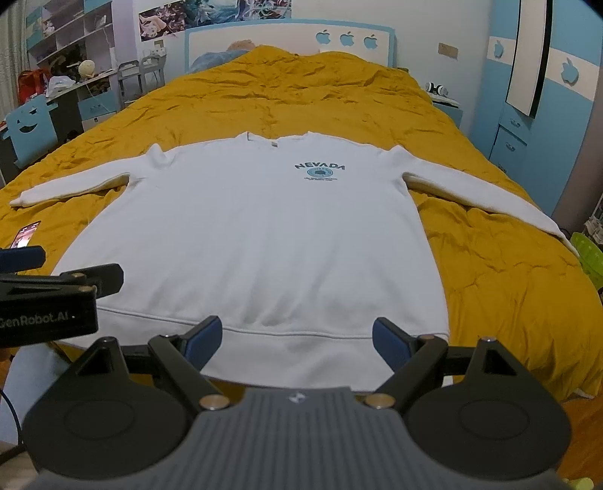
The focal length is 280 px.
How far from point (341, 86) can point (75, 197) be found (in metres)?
1.285

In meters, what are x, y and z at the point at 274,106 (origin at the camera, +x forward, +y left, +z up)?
(0.916, 0.079, 0.527)

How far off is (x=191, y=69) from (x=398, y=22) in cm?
150.7

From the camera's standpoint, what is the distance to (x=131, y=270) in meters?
0.283

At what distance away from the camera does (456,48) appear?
1492mm

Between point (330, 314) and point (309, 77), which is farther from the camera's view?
point (309, 77)

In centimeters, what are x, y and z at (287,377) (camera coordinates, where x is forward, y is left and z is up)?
(21.8, 0.8, -10.2)

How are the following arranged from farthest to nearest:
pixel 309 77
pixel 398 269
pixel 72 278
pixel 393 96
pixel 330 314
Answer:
pixel 309 77 > pixel 393 96 > pixel 398 269 > pixel 330 314 > pixel 72 278

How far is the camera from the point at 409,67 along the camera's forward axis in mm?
1682

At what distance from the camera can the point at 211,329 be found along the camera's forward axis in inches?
4.83

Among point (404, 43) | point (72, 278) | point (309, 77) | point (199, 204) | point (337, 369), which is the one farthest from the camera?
point (404, 43)

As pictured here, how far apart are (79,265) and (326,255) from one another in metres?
0.319

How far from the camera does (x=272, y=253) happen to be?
1.039 ft

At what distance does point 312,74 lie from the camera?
133.7 centimetres

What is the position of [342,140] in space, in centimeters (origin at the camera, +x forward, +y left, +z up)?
(65.1, -11.0, 28.0)

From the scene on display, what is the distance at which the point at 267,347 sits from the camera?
9.25 inches

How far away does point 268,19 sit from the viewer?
153.9 centimetres

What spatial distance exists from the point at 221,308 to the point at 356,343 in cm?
12.9

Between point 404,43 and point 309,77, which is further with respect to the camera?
point 404,43

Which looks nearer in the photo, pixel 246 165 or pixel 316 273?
pixel 316 273

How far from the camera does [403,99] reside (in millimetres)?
1129

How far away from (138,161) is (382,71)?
1.431 metres

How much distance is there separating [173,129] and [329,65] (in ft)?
3.511
